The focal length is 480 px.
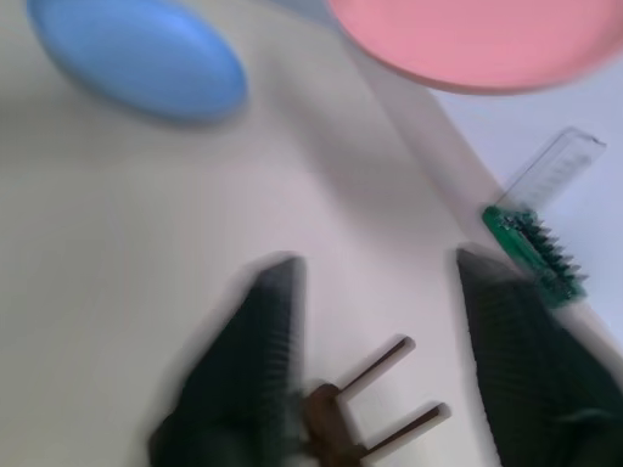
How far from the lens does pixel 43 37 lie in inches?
14.30

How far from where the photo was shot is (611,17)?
29.3 cm

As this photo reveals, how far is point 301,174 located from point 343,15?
6.00 inches

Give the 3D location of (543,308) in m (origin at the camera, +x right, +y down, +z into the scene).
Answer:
(0.035, 0.011, 0.071)

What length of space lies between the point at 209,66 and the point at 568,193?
512 millimetres

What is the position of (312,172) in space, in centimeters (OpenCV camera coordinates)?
(0.1, -5.8, 45.6)

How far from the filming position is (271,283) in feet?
0.27

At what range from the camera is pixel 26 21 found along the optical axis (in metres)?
0.36

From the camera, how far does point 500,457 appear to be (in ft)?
0.24

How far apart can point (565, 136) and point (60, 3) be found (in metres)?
0.62

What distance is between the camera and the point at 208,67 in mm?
465

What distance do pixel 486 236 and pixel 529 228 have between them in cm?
7.3

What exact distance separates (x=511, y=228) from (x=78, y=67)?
1.725ft

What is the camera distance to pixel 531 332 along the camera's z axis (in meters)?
0.07

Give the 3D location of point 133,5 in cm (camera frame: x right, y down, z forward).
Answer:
(-17.1, -21.9, 46.4)

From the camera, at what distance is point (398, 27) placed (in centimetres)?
33.2

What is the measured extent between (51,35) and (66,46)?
1.3 centimetres

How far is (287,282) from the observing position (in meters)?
0.08
